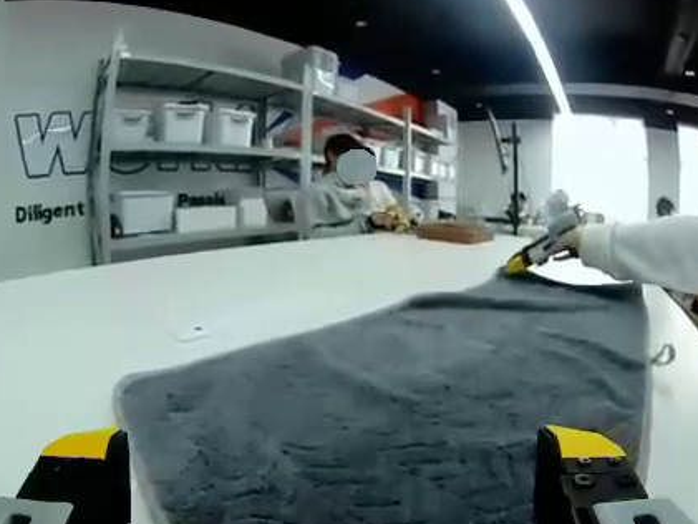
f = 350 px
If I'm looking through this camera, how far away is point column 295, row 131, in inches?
~127.9 inches
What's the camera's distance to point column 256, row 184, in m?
~3.055 metres
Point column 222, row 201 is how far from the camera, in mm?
~2814 millimetres
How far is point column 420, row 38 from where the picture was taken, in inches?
~130.0 inches
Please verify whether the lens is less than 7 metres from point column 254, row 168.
yep
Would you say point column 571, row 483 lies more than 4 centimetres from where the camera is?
yep
